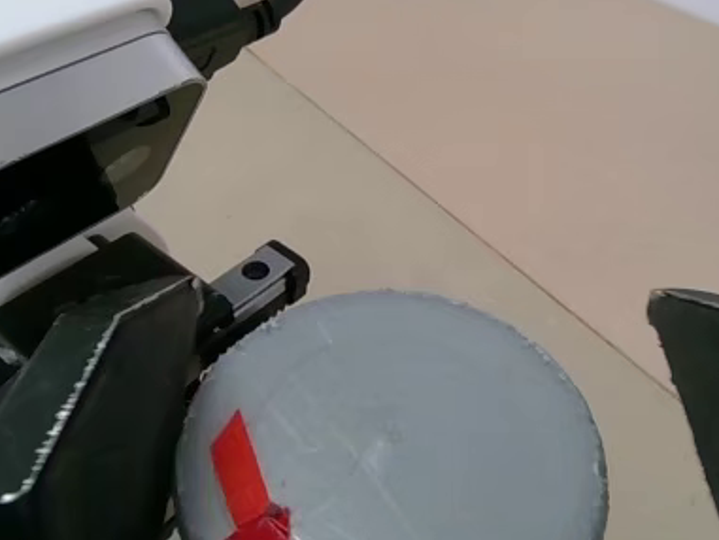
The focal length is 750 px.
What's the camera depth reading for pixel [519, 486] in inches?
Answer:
3.3 inches
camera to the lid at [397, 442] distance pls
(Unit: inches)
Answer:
3.4 inches
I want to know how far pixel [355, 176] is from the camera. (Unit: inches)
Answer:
18.2 inches
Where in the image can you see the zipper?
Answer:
I can't find the zipper in this picture.
